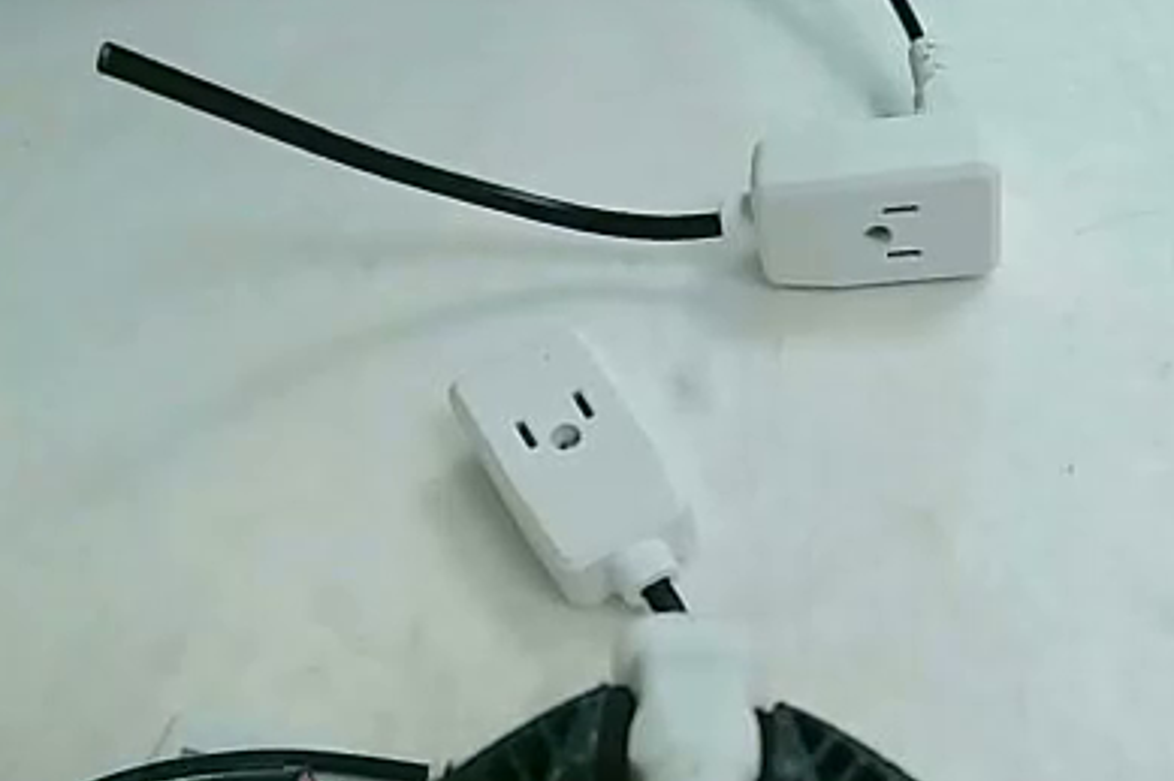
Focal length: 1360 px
width check, the white outlet socket vs 5 cm: is it wider No.
How far away does the white outlet socket sit from the point where this was shot in centimeters? Number only. 25.1
